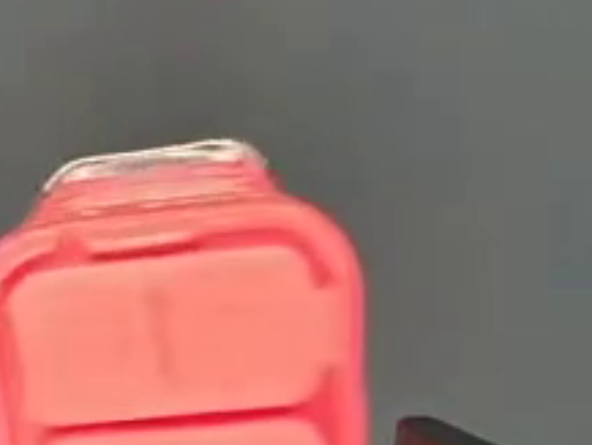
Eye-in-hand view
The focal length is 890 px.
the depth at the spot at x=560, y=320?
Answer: Looks like 0.209 m.
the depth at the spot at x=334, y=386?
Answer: Looks like 0.113 m.
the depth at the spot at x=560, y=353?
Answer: Looks like 0.210 m.
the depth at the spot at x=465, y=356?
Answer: Looks like 0.207 m.
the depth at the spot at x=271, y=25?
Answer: Looks like 0.186 m.
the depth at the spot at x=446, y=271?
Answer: Looks like 0.202 m.
